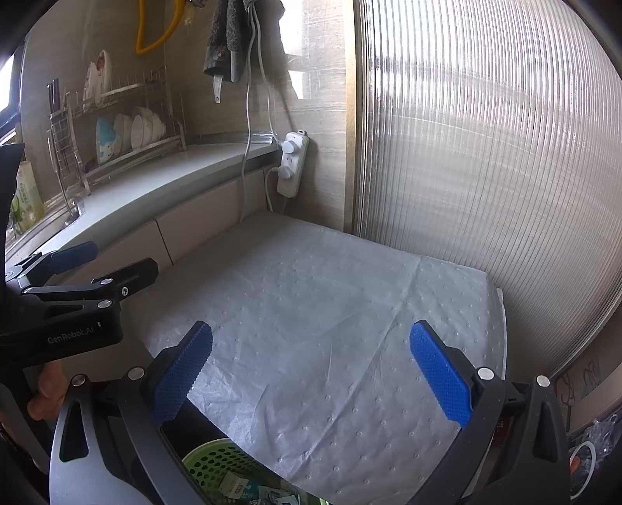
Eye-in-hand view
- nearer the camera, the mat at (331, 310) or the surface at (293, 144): The mat at (331, 310)
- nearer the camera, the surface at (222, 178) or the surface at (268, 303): The surface at (268, 303)
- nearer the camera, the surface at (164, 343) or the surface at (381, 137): The surface at (164, 343)
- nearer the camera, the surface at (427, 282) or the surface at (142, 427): The surface at (142, 427)
